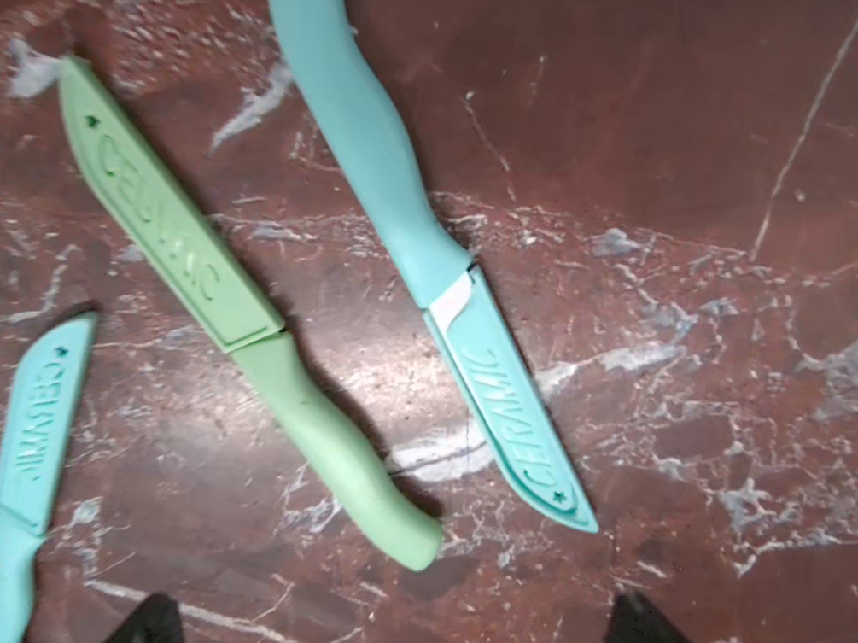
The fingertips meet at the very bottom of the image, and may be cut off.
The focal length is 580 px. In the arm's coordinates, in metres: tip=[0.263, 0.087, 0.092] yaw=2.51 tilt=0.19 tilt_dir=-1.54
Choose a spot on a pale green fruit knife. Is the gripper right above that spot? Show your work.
Pale green fruit knife: at (185, 251)
Going straight down, the gripper lands at: (426, 384)
Error right in the image ≈ -0.069 m
Error up in the image ≈ 0.037 m
Image right, in the arm's axes = (cos(yaw), sin(yaw)) = (cos(2.51), sin(2.51)) = (-0.807, 0.590)
Image up, in the arm's axes = (-sin(yaw), cos(yaw)) = (-0.590, -0.807)
Move = error right × image right + error up × image up = -0.069 × (-0.807, 0.590) + 0.037 × (-0.590, -0.807) = (0.034, -0.071) m
Target = tip + move = (0.263, 0.087) + (0.034, -0.071) = (0.297, 0.016) m
Length of the move = √(0.034² + (-0.071)²) = 0.079 m
Lined up (within 0.02 m)? 0.079 ≥ 0.02, so no
